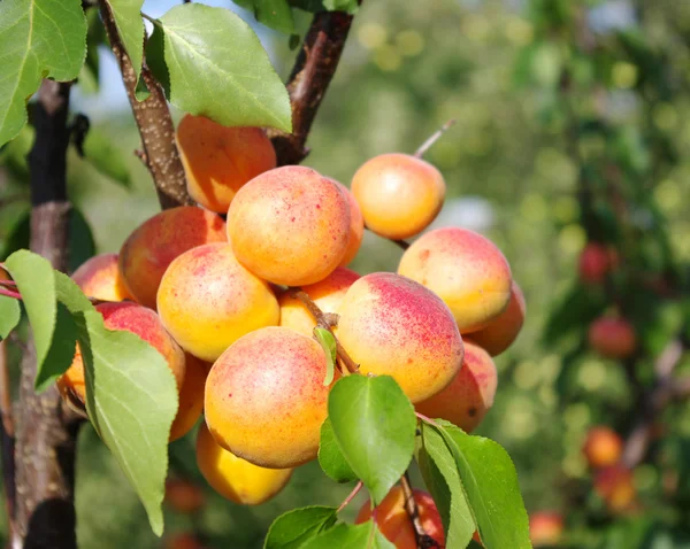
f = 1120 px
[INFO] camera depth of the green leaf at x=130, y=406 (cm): 35.7
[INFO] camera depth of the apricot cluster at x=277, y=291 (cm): 43.8
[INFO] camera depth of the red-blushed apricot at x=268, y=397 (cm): 38.2
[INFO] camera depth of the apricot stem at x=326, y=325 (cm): 39.8
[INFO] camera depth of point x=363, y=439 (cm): 34.4
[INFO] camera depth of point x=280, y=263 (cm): 40.9
